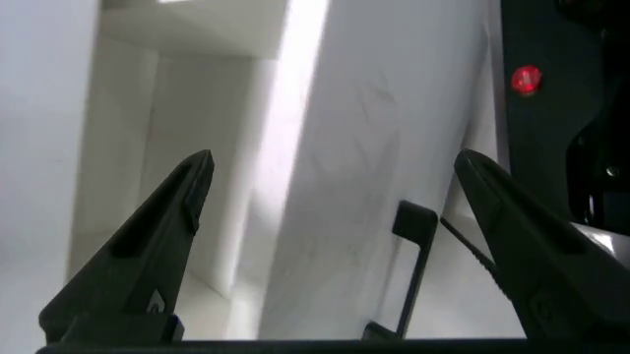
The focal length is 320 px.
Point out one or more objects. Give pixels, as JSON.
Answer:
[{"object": "black handle", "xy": [416, 223]}]

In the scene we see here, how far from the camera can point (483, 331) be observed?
52.6 centimetres
